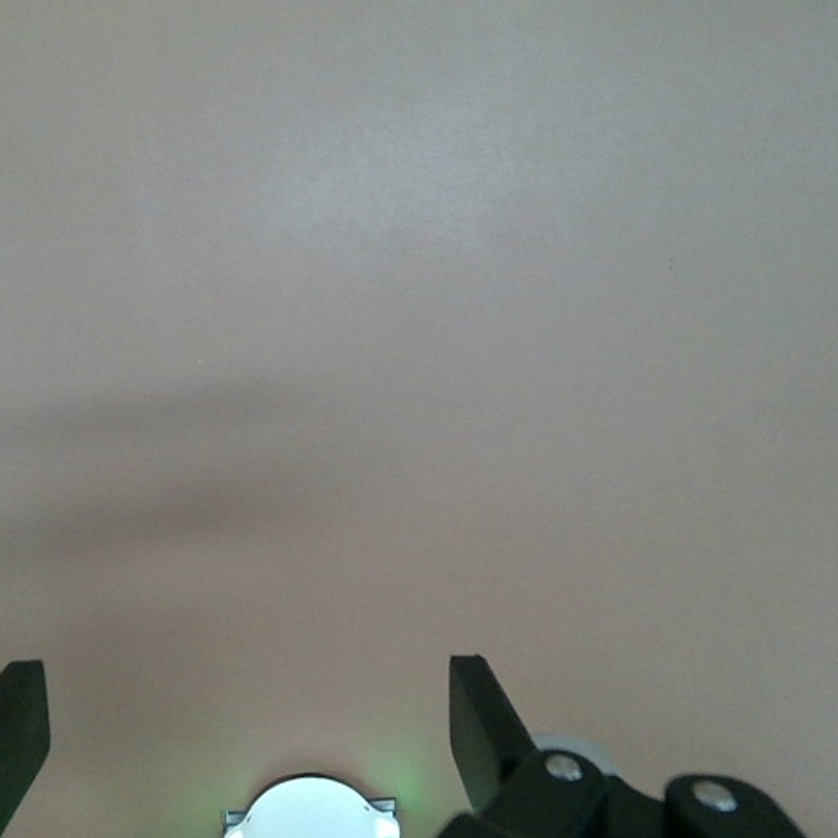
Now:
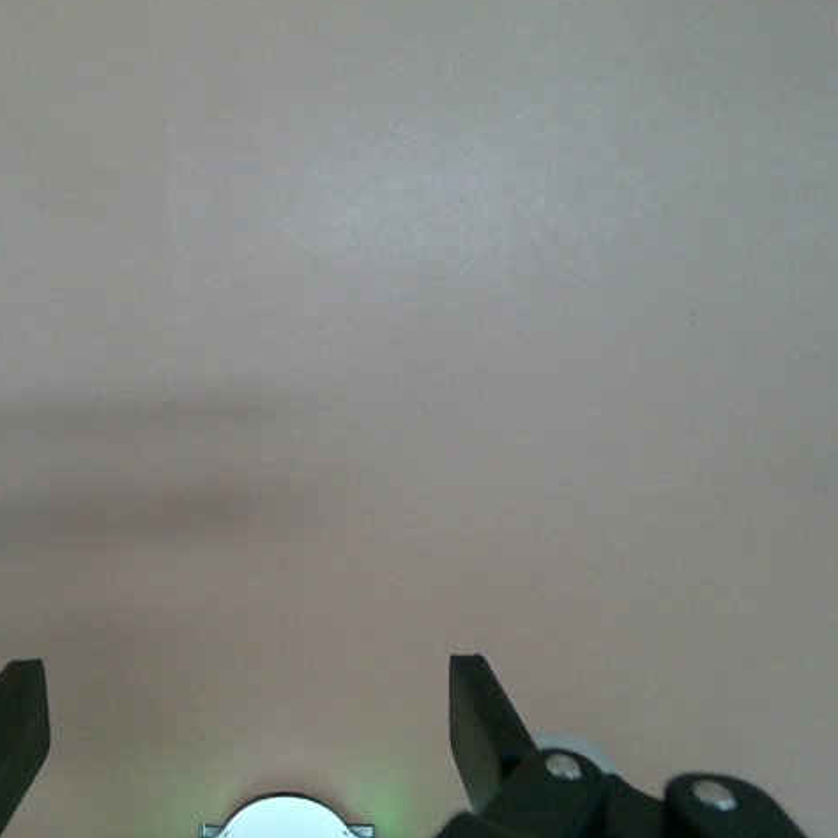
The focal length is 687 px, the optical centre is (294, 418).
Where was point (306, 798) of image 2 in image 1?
[326, 777]
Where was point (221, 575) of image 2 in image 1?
[220, 564]
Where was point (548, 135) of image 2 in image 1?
[508, 90]
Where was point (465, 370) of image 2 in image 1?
[445, 337]
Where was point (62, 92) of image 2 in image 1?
[12, 93]
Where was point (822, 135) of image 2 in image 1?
[789, 64]
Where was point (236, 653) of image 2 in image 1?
[242, 640]
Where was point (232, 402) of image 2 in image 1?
[214, 390]
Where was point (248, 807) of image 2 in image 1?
[269, 790]
